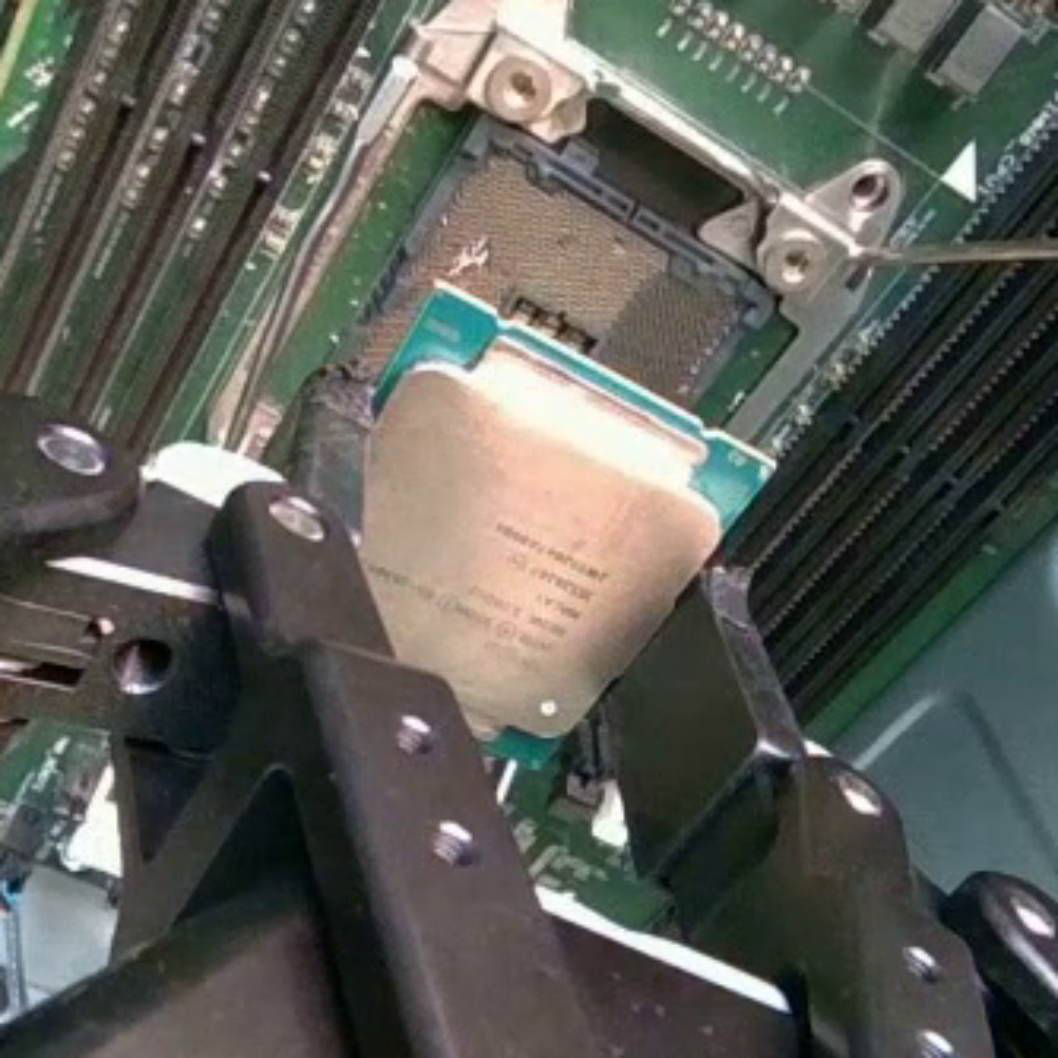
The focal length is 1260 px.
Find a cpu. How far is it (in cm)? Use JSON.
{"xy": [552, 524], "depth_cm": 14.4}
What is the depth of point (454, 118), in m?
0.173
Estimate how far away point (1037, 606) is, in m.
0.206
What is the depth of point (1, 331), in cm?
18.6
